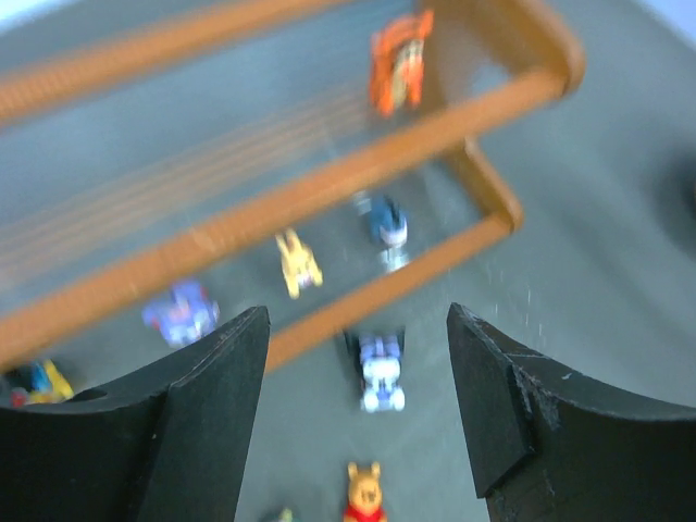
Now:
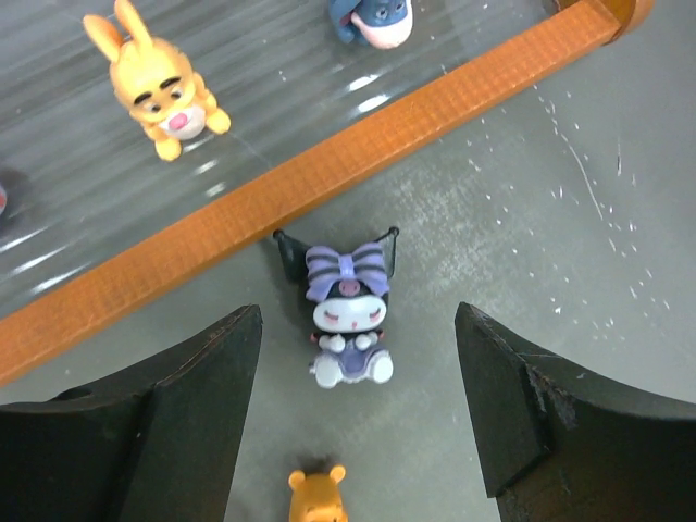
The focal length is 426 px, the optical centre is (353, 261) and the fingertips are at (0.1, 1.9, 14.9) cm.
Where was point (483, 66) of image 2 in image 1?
[445, 251]
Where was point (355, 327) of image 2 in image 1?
[384, 375]
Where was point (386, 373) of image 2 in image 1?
[402, 403]
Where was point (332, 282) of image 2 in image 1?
[371, 349]
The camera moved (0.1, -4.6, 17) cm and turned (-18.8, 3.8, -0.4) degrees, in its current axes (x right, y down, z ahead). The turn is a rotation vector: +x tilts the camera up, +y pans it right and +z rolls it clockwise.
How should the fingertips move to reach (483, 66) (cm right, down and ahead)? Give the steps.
In image 1: (445, 251)
Lens distortion: small
Without the rotation = (445, 251) rotated by (18.8, -3.8, 0.4) degrees = (421, 106)
Shift in x = 421 − 483 = -62 px
Pixels from centre = 421 − 353 = 68 px
Depth = (focal length × move right − pixels from centre × move ahead) ÷ shift = (426 × 0.1 − 68 × 17) ÷ (-62) = (42.6 − 1156) ÷ (-62) = -1113.4 ÷ (-62) = 18.0 cm
Right of the camera = (x − centre x) × depth ÷ focal length = (483 − 353) × 18.0 ÷ 426 = 5.5 cm
Down from the camera = (y − centre y) × depth ÷ focal length = (66 − 261) × 18.0 ÷ 426 = -8.2 cm
From the fingertips = (right, down, depth) − fingertips = (5.5, -8.2, 18.0) − (0.1, 1.9, 14.9) = (5.4, -10.1, 3.1) cm
If I closed now, would that point be between the fingertips? no
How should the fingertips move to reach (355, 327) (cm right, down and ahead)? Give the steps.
In image 1: (384, 375)
Lens distortion: small
Without the rotation = (384, 375) rotated by (18.8, -3.8, 0.4) degrees = (355, 233)
Shift in y = 233 − 327 = -94 px
Pixels from centre = 233 − 261 = -28 px
Depth = (focal length × move down − pixels from centre × move ahead) ÷ shift = (426 × (-4.6) − (-28) × 17) ÷ (-94) = (-1959.6 − (-476)) ÷ (-94) = -1483.6 ÷ (-94) = 15.8 cm
Right of the camera = (x − centre x) × depth ÷ focal length = (355 − 353) × 15.8 ÷ 426 = 0.1 cm
Down from the camera = (y − centre y) × depth ÷ focal length = (327 − 261) × 15.8 ÷ 426 = 2.4 cm
From the fingertips = (right, down, depth) − fingertips = (0.1, 2.4, 15.8) − (0.1, 1.9, 14.9) = (0.0, 0.5, 0.9) cm
If I closed now, would that point be between the fingertips? yes
